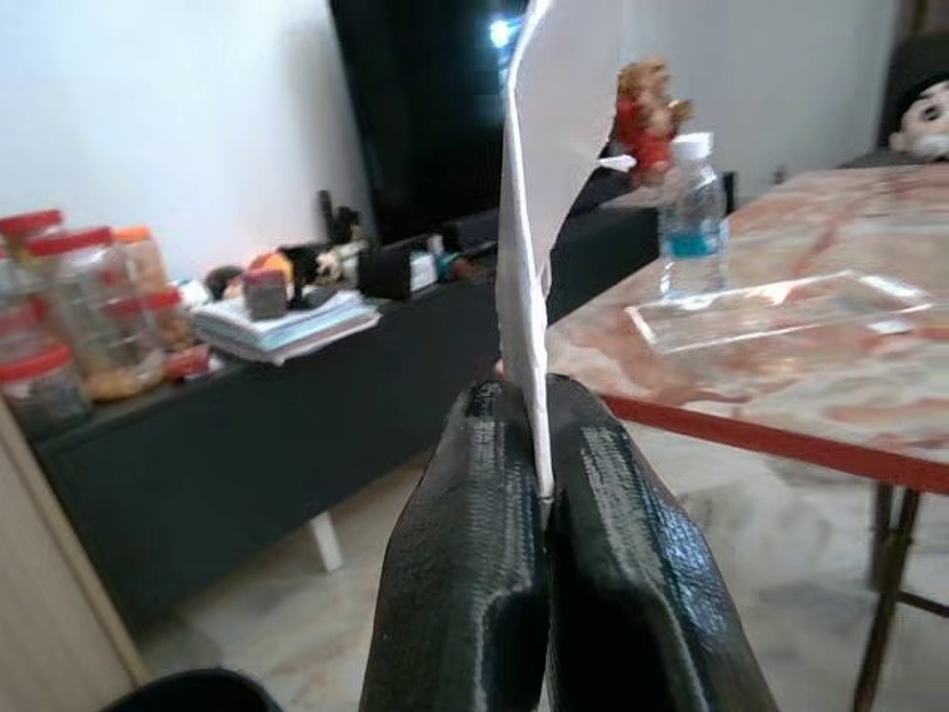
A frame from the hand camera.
**Question:** the bottle at pixel (693,226) broader than 10 cm
(Y/N)
**Answer:** N

**Question:** The bottle at pixel (693,226) — how long is it? Answer in centimeters. Leave out the unit.
**Answer:** 12.8

**Question:** Estimate the distance between the camera and the bottle at pixel (693,226). Answer in centimeters. Leave out the unit.
**Answer:** 47.8

